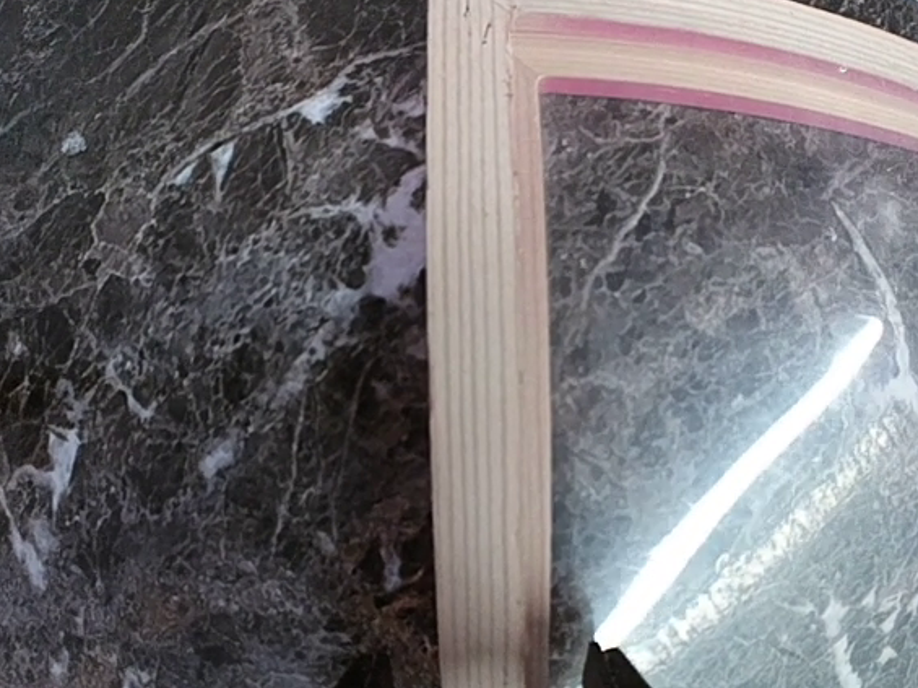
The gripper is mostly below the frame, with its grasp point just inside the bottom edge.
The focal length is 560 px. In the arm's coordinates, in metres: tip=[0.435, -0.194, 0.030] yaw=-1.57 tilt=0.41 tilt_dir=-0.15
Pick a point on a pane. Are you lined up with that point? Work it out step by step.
Pane: pixel (780, 339)
Spot straight below the gripper: (488, 668)
Error right in the picture ≈ 0.063 m
Error up in the picture ≈ 0.061 m
Picture right, in the arm's axes = (cos(yaw), sin(yaw)) = (cos(-1.57), sin(-1.57)) = (0.001, -1.000)
Picture up, in the arm's axes = (-sin(yaw), cos(yaw)) = (1.000, 0.001)
Move = error right × picture right + error up × picture up = 0.063 × (0.001, -1.000) + 0.061 × (1.000, 0.001) = (0.061, -0.063) m
Target = tip + move = (0.435, -0.194) + (0.061, -0.063) = (0.496, -0.257) m
Distance to move = √(0.061² + (-0.063)²) = 0.088 m
Lined up (within 0.02 m)? 0.088 ≥ 0.02, so no
